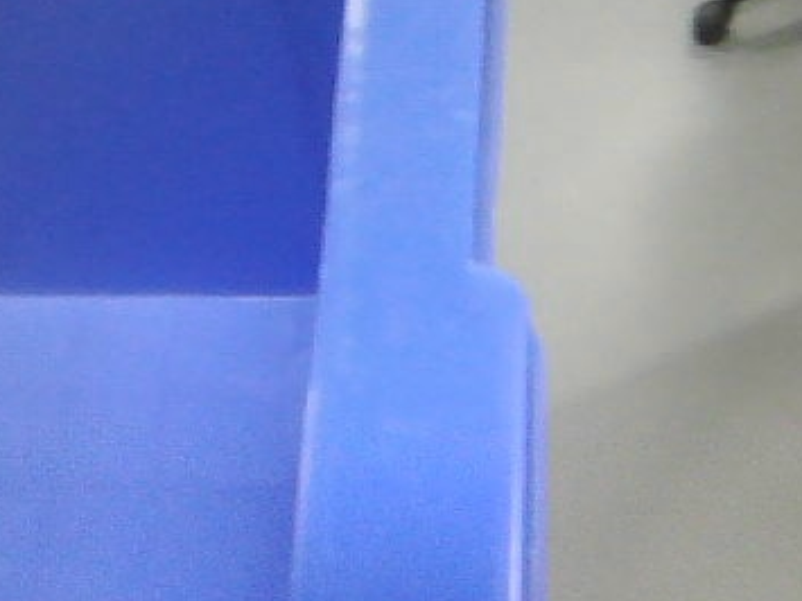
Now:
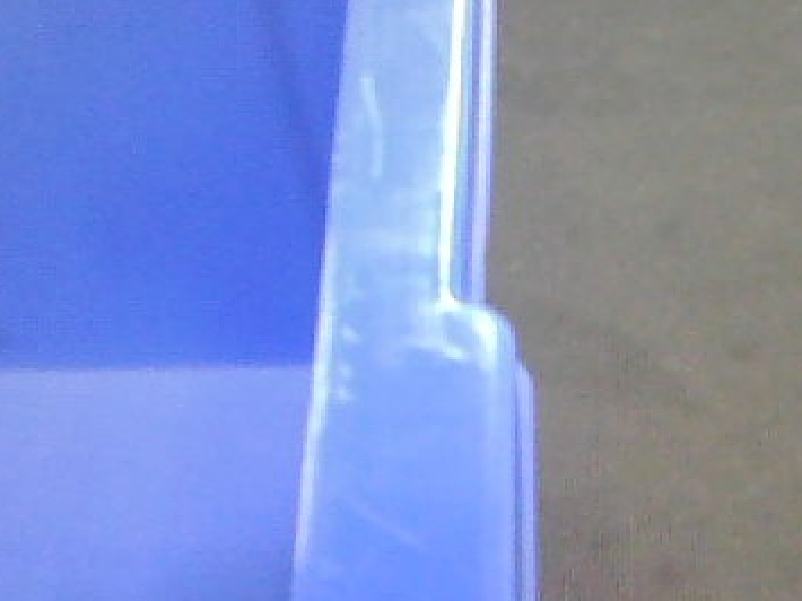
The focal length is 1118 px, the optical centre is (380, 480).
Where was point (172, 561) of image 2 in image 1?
[178, 435]
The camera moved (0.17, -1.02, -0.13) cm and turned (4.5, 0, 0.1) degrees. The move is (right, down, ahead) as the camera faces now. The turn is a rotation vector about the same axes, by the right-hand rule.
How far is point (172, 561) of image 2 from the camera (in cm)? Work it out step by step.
Same point in image 1: (178, 435)
Lens distortion: small
Without the rotation = (178, 435) rotated by (-4.5, 0, -0.1) degrees = (178, 523)
Parallax in y = 523 - 561 = -38 px
Pixels from centre = 523 - 480 = 43 px
Depth = (focal length × move down - pixels from centre × move ahead) / parallax = (1118 × (-1.02) - 43 × (-0.13)) / (-38) = (-1140.36 - (-5.59)) / (-38) = -1134.77 / (-38) = 29.9 cm
